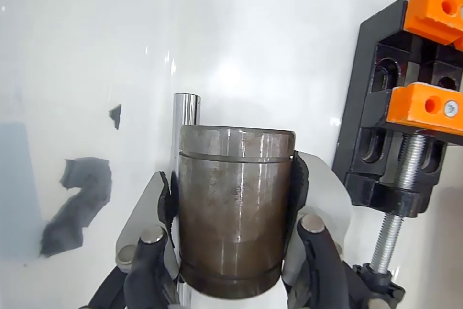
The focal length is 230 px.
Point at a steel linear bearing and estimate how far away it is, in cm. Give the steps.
Position in the image: (232, 208)
Opposite edges: (234, 299), (245, 128)
Apparent size = √((245 − 234)² + (299 − 128)²) = 171 px
Physical size ≈ 6.8 cm
Depth = focal length × physical size / apparent size = 230 × 6.8 / 171 = 9.1 cm
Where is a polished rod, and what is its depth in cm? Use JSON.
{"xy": [186, 118], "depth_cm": 12.2}
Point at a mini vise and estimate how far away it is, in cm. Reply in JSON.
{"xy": [423, 122], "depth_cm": 9.4}
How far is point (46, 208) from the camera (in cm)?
13.2
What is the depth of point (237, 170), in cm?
8.8
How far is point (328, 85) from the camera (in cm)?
13.5
